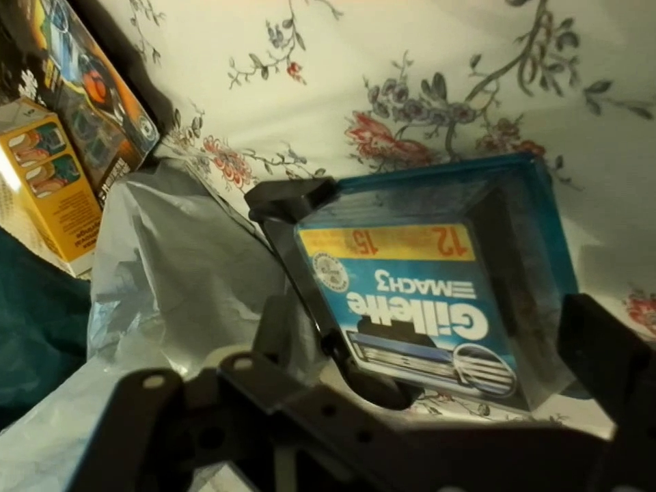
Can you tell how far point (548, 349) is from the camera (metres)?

0.177 m

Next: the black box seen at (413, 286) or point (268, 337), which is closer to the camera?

point (268, 337)

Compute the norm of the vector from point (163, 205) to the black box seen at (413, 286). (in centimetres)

19.6 cm

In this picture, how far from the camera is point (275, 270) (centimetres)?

32.1 cm

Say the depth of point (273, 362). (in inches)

4.8 in

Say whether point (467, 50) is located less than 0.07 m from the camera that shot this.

no

